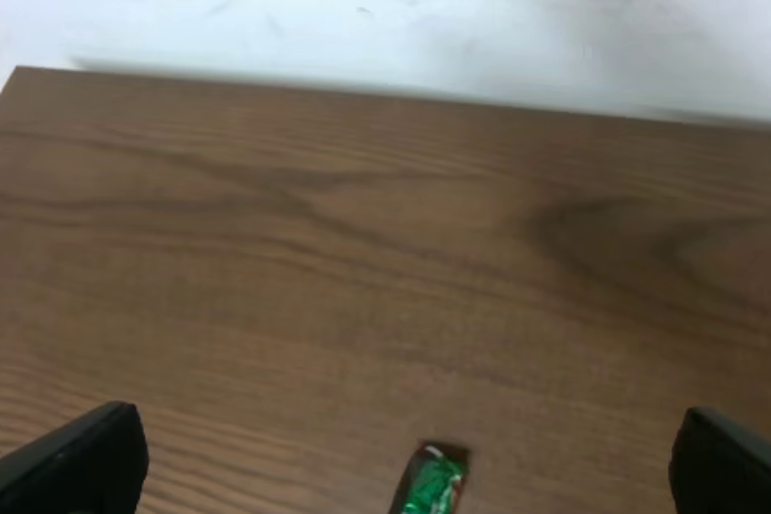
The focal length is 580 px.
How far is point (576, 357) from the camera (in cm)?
36.6
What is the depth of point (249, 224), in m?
0.45
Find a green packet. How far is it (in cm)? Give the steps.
Position in the image: (424, 506)
Edges: (397, 492), (454, 511)
Span in pixels = √((454 − 397)² + (511 − 492)²) = 60 px
Actual span ≈ 3.5 cm
Depth = focal length × actual span / span in pixels = 580 × 3.5 / 60 = 33.8 cm
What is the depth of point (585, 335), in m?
0.37
